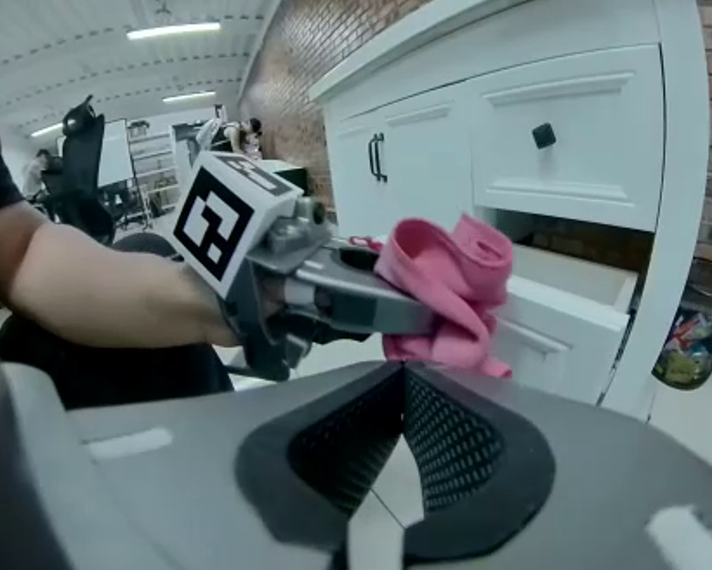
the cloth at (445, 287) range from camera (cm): 14.1
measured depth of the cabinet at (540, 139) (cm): 25.8
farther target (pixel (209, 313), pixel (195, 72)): pixel (195, 72)
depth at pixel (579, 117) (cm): 21.1
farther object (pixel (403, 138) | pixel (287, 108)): pixel (287, 108)
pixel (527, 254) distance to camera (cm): 38.7
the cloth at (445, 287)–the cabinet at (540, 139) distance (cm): 29.5
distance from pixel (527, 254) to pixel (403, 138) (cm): 36.6
